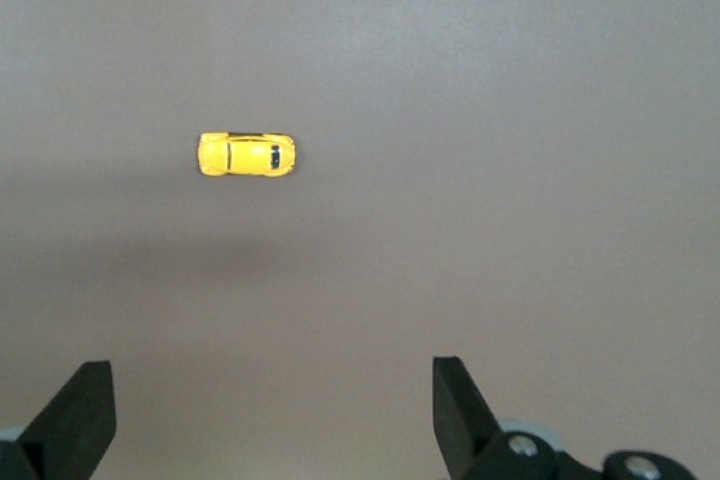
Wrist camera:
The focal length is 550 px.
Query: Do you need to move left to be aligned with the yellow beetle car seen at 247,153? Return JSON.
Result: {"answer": true}
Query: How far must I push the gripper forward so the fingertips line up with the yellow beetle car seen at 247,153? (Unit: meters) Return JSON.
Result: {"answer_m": 0.411}
